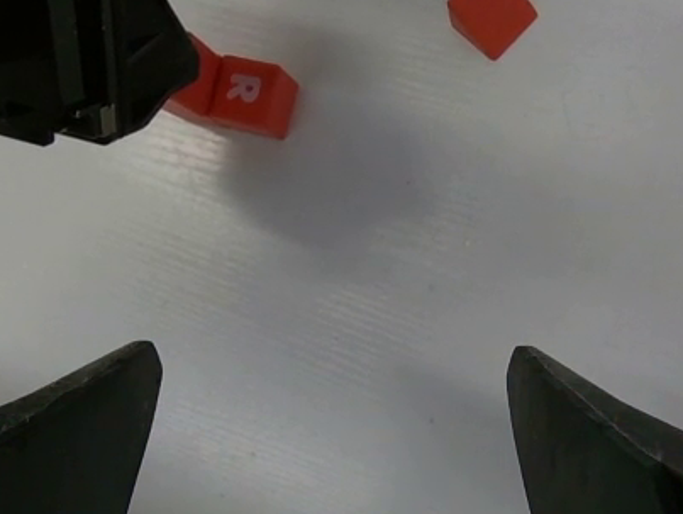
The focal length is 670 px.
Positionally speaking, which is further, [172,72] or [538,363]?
[172,72]

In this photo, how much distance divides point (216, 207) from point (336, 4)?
4.64 inches

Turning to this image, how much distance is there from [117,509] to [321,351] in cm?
20.4

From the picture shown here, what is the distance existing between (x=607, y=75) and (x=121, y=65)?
0.211 meters

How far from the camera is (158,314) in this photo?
0.350 m

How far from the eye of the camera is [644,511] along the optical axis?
3.02 inches

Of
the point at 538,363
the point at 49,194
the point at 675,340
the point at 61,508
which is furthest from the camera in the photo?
the point at 49,194

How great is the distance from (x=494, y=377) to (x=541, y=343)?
0.088 feet

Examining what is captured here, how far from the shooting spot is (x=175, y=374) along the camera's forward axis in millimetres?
346

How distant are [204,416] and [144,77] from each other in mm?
177

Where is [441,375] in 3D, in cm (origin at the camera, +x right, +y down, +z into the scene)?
(4.7, 5.6, 31.3)

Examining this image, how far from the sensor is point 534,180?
30.6 cm

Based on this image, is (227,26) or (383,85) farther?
(227,26)

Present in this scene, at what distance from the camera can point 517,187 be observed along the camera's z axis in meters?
0.307

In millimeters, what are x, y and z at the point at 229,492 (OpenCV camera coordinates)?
(-57, 120, 337)

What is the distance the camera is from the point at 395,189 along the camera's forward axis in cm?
32.1

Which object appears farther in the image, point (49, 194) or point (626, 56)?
point (49, 194)

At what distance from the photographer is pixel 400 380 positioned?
0.317 meters

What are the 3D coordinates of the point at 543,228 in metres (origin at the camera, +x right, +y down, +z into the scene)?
(0.093, -0.013, 0.304)

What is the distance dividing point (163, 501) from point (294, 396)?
0.092m

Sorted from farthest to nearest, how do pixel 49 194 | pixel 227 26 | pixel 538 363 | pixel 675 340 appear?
pixel 49 194, pixel 227 26, pixel 675 340, pixel 538 363

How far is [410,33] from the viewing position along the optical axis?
32.2cm

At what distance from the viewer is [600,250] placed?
0.297 meters
